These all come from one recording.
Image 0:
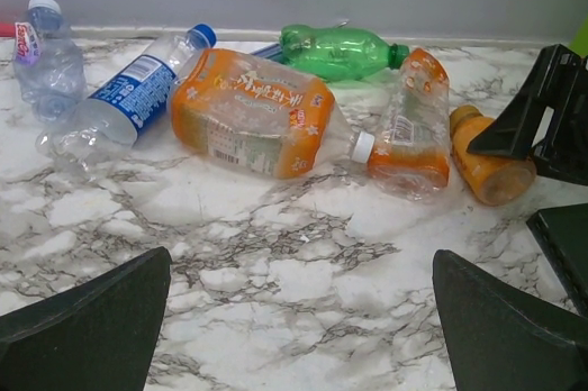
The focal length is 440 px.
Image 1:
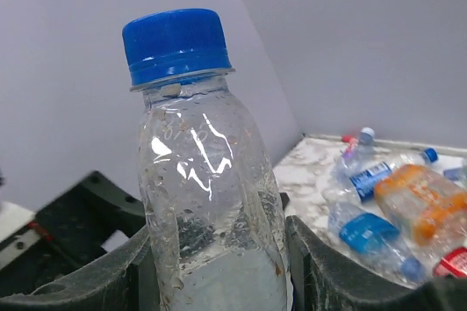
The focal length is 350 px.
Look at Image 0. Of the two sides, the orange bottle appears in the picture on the right.
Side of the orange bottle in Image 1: right.
